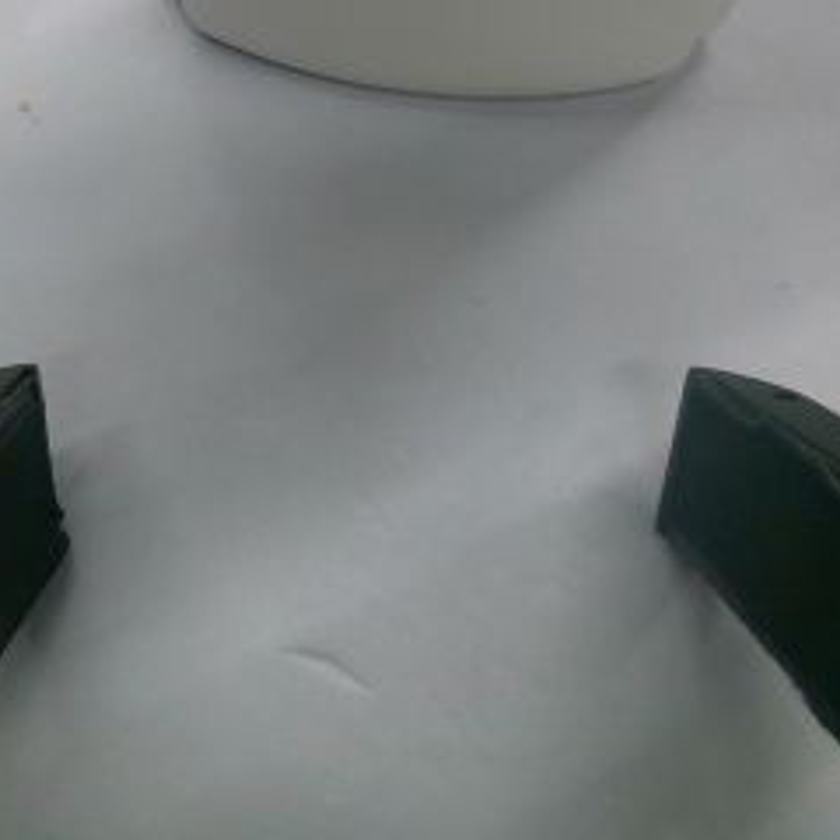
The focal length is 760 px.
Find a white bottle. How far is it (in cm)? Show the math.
Pixel: (456, 47)
Endpoints: (246, 49), (691, 49)
Apparent size = 691 − 246 = 445 px
Actual size ≈ 8.0 cm
Distance from the camera = focal length × actual size ÷ apparent size = 760 × 8.0 ÷ 445 = 13.7 cm
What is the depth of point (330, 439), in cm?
10.7
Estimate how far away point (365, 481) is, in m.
0.104
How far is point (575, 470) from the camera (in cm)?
10.5
